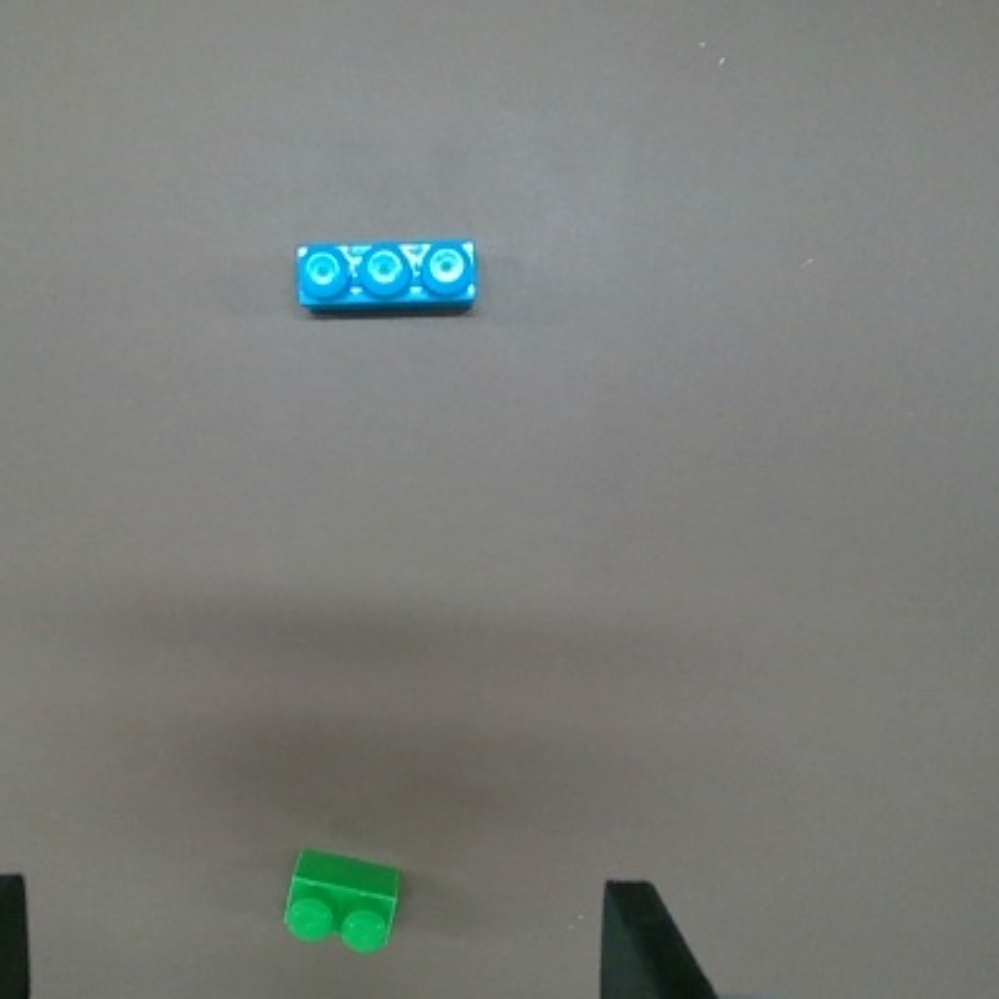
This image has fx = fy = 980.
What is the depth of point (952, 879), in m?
0.589
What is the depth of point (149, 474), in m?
0.574
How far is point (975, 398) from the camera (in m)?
0.547
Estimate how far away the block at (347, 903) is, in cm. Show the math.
Physical size: about 6.2 cm
Endpoints: (291, 891), (395, 913)
Size in the image = sqrt((395 - 291)^2 + (913 - 891)^2) = 106 px
Distance = focal length * physical size / size in the image = 980 * 6.2 / 106 = 57.3 cm
